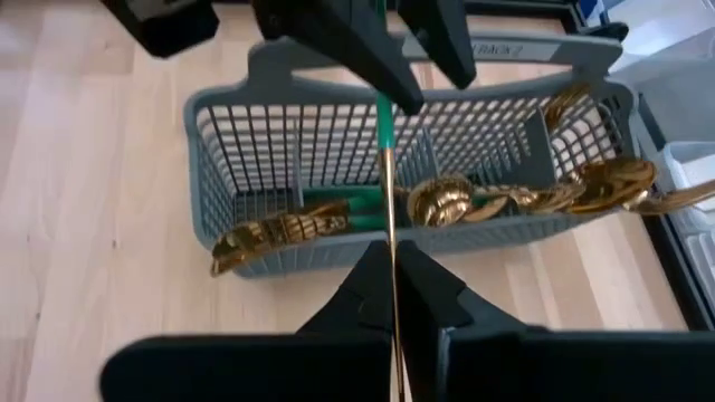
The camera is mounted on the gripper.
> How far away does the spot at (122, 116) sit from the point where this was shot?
Around 0.374 meters.
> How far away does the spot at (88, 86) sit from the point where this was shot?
Around 0.380 meters.
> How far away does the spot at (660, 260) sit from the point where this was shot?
Around 0.419 meters.
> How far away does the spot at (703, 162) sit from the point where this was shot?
Around 1.361 meters.
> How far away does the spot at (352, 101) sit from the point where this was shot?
Around 0.243 meters.
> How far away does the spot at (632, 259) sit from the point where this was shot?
Around 0.416 meters.
